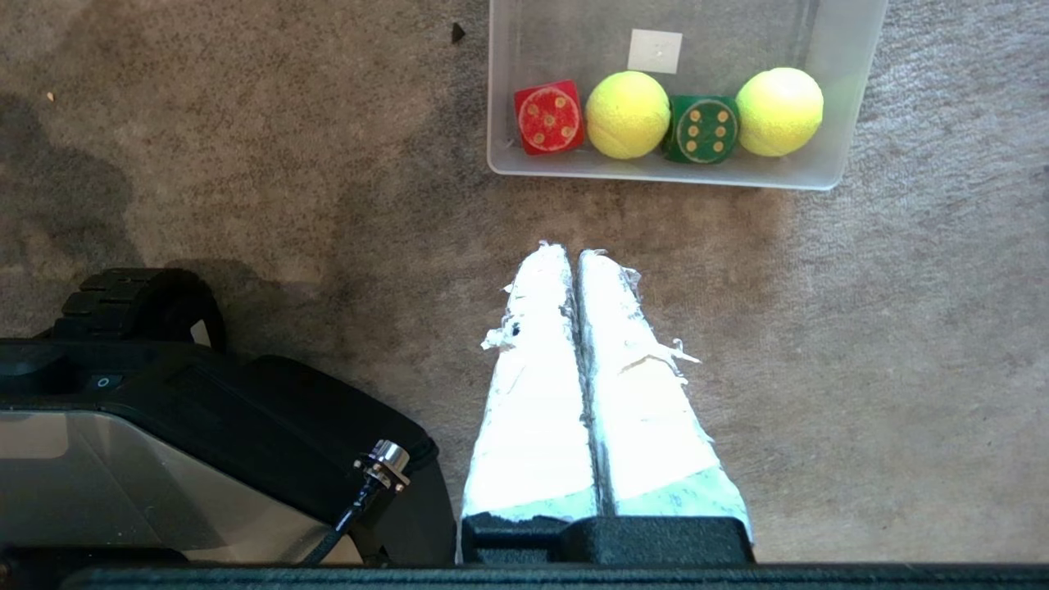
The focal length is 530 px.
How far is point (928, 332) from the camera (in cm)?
52.4
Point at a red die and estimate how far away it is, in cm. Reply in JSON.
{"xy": [547, 107], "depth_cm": 39.4}
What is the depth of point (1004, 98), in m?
0.442
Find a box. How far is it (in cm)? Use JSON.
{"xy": [559, 39], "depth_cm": 42.3}
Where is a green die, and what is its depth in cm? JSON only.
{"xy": [705, 115], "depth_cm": 39.3}
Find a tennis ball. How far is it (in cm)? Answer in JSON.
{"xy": [628, 103], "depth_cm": 38.5}
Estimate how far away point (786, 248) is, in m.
0.487
